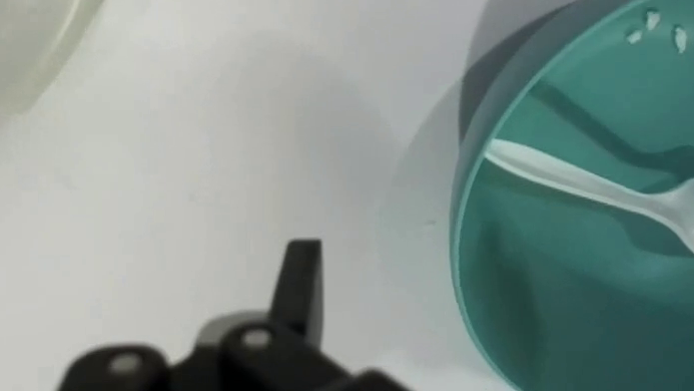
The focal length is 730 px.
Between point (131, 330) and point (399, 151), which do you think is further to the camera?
point (131, 330)

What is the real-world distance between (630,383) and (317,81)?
154mm

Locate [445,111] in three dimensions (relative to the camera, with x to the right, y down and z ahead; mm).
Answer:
(36, -31, 268)

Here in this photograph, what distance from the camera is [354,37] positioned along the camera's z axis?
0.829 feet

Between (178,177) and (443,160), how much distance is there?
3.88 inches

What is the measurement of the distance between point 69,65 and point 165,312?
105 millimetres

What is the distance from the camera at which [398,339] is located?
1.041 ft

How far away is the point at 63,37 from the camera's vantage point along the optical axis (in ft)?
0.74

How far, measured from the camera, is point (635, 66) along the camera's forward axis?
0.26 m

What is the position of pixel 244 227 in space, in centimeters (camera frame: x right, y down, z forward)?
(-3.9, 1.2, 28.4)

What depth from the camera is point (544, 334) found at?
258 mm

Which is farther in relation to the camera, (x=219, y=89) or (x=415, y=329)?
(x=415, y=329)

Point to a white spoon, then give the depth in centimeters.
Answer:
(615,193), 27.4 centimeters

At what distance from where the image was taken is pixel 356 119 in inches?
10.52

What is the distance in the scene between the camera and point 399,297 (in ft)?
1.01

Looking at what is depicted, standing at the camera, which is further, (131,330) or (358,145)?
(131,330)

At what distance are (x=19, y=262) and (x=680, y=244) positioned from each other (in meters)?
0.26

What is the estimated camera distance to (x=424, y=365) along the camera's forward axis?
0.33 meters

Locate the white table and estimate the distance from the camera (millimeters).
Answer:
[255, 122], 264 millimeters
